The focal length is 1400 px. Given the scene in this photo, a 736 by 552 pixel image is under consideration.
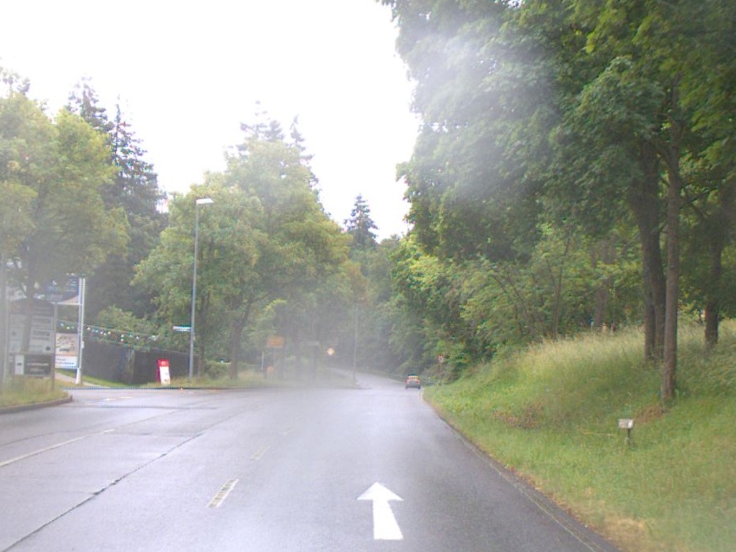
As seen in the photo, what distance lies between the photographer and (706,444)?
18.9 metres

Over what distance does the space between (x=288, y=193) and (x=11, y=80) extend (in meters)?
48.5

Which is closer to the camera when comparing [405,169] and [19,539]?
[19,539]

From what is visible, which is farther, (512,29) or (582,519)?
(512,29)

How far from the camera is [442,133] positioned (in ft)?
112

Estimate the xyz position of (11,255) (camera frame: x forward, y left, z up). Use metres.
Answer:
(34.40, 8.78, 0.49)

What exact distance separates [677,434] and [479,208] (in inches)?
570

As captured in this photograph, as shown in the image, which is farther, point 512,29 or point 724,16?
point 512,29

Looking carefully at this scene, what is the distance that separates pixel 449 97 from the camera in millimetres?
30561

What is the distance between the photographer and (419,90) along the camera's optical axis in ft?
111

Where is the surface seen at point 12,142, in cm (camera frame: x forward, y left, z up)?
(3244, 822, 294)

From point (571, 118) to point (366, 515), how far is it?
12.0 metres

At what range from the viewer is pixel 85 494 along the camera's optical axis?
14028mm

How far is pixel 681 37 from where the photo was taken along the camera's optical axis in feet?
52.0

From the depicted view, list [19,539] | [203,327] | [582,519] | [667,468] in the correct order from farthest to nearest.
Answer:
[203,327]
[667,468]
[582,519]
[19,539]

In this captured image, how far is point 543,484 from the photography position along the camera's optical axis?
53.7 ft

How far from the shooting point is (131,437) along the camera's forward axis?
77.3 ft

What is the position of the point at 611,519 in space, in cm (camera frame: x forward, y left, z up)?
(1268, -222, -212)

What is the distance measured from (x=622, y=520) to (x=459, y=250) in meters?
21.5

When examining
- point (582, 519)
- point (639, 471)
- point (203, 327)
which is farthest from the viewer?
point (203, 327)

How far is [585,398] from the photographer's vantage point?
3387 centimetres

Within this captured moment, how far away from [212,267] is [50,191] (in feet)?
103

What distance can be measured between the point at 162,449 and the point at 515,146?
9.53 m
